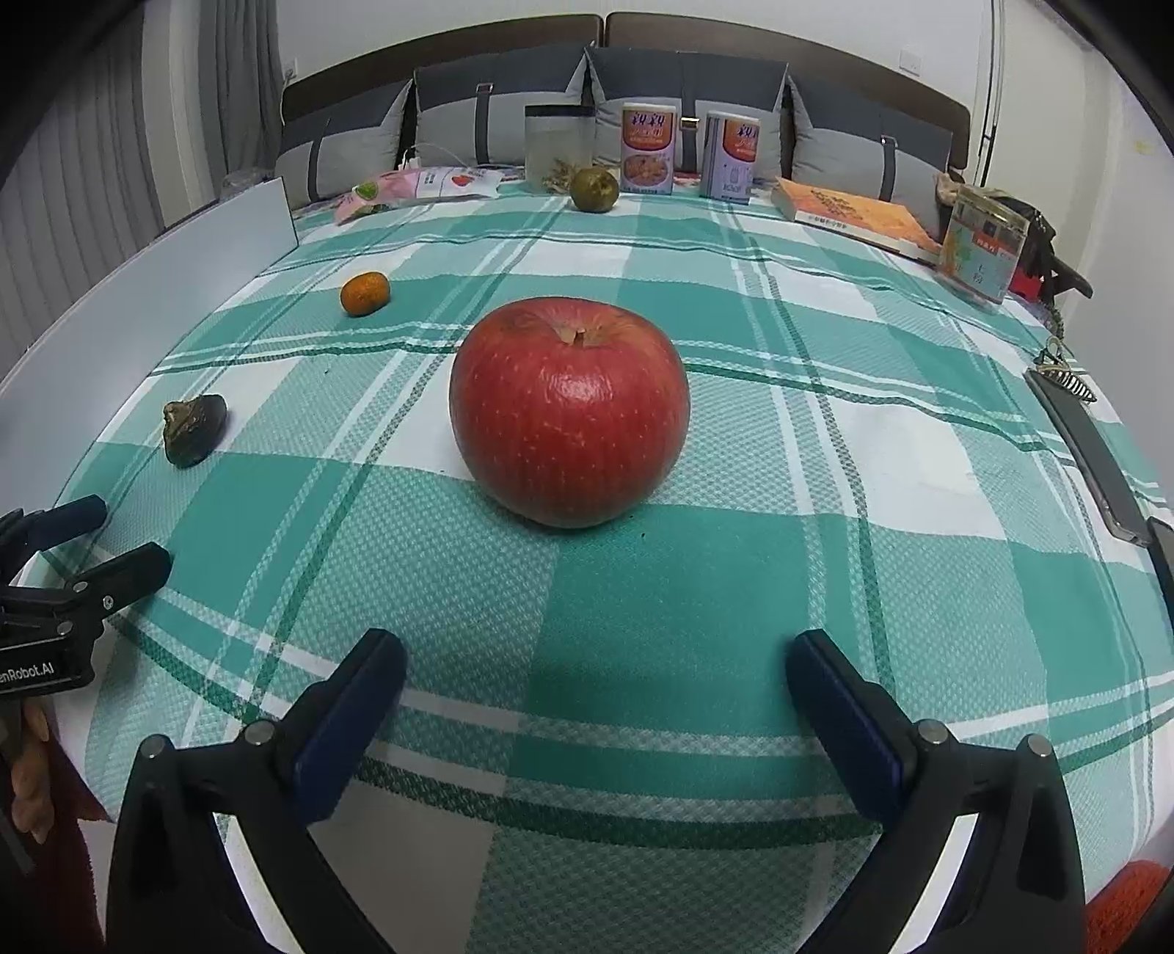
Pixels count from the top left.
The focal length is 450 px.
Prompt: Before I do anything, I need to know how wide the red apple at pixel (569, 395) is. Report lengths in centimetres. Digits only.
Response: 6.2

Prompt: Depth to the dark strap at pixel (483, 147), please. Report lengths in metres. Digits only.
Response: 0.971

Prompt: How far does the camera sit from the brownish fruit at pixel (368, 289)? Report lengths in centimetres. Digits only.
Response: 22.4

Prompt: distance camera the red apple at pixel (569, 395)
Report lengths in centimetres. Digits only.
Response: 10.1

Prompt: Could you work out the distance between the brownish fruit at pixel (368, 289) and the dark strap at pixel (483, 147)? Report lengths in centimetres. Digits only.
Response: 118.5

